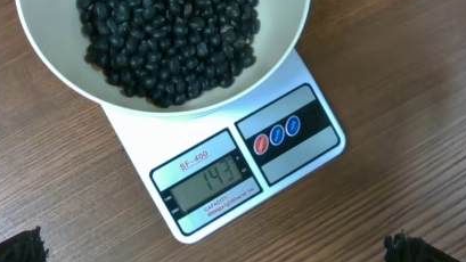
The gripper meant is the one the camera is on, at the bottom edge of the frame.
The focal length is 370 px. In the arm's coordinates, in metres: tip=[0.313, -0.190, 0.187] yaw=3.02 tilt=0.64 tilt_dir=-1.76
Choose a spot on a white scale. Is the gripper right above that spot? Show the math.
White scale: at (218, 161)
Going straight down, the gripper lands at: (210, 214)
Error right in the picture: about 0.005 m
Error up in the picture: about 0.038 m
Picture right, in the arm's axes = (cos(yaw), sin(yaw)) = (cos(3.02), sin(3.02)) = (-0.993, 0.121)
Picture up, in the arm's axes = (-sin(yaw), cos(yaw)) = (-0.121, -0.993)
Move = error right * picture right + error up * picture up = 0.005 * (-0.993, 0.121) + 0.038 * (-0.121, -0.993) = (-0.010, -0.037) m
Goal = tip + move = (0.313, -0.190) + (-0.010, -0.037) = (0.303, -0.227) m
Length of the move = sqrt((-0.010)^2 + (-0.037)^2) = 0.038 m
Lined up (within 0.02 m)? 0.038 >= 0.02, so no
